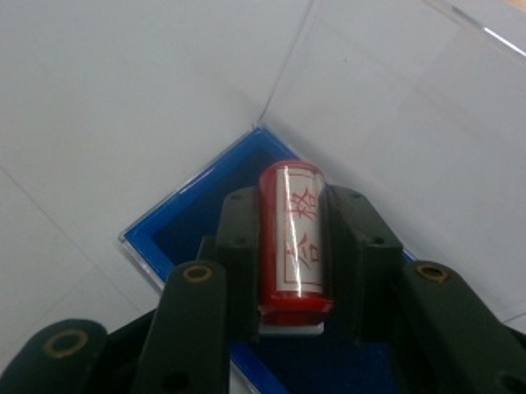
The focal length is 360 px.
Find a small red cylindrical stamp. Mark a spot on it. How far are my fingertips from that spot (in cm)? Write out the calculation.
Where the fingertips would meet: at (288, 217), depth ≈ 11.2 cm
Small red cylindrical stamp: at (296, 304), depth ≈ 8.4 cm
Forward = object depth − fingertip depth = 8.4 − 11.2 = -2.8 cm
Right of the fingertips ≈ 0.0 cm
Down from the fingertips ≈ 1.9 cm
Distance = √(forward² + right² + down²) = √((-2.8)² + 0.0² + 1.9²) = 3.4 cm
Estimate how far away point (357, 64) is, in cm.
21.2
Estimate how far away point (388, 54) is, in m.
0.22
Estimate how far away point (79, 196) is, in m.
0.17
